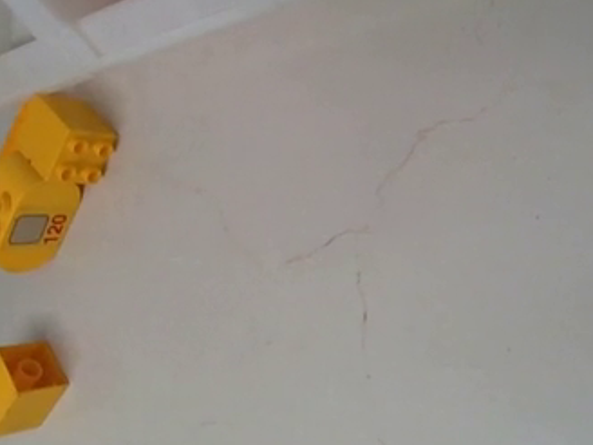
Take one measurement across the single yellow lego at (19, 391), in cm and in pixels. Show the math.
True size ~ 4.9 cm
Opposite edges: (5, 347), (32, 428)
Size in pixels = sqrt((32 - 5)**2 + (428 - 347)**2) = 85 px
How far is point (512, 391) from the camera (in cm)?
24.8
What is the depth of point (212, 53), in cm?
34.5
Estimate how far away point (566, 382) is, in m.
0.237
